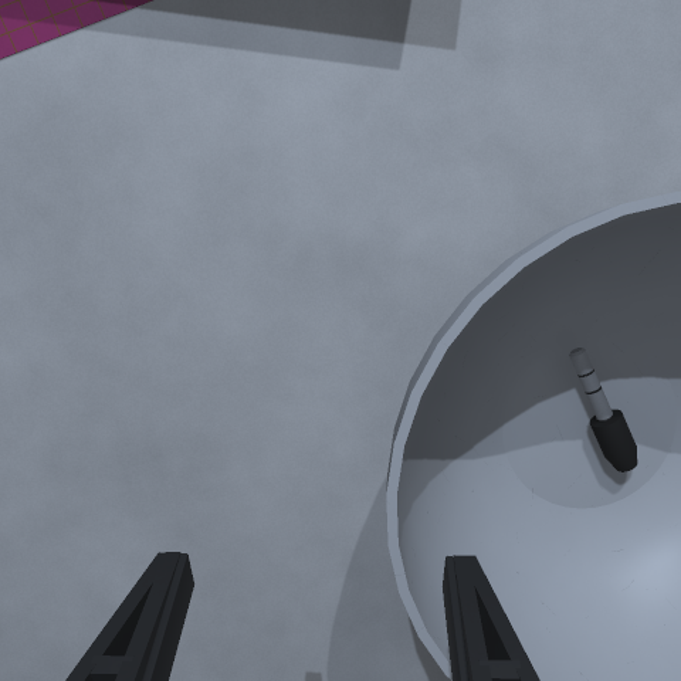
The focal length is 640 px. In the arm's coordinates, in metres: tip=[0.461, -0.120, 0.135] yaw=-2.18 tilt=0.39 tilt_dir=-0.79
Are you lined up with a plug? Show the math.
Plug: pixel (605, 417)
Where the gripper would land: (319, 403)
Offset right in the image ≈ 0.109 m
Offset up in the image ≈ -0.004 m
Image right, in the arm's axes = (cos(yaw), sin(yaw)) = (cos(-2.18), sin(-2.18)) = (-0.572, -0.820)
Image up, in the arm's axes = (-sin(yaw), cos(yaw)) = (0.820, -0.572)
Move = offset right × image right + offset up × image up = 0.109 × (-0.572, -0.820) + (-0.004) × (0.820, -0.572) = (-0.066, -0.087) m
New position = tip + move = (0.461, -0.120) + (-0.066, -0.087) = (0.395, -0.207) m
Length of the move = √((-0.066)² + (-0.087)²) = 0.109 m
Lined up (within 0.02 m)? 0.109 ≥ 0.02, so no
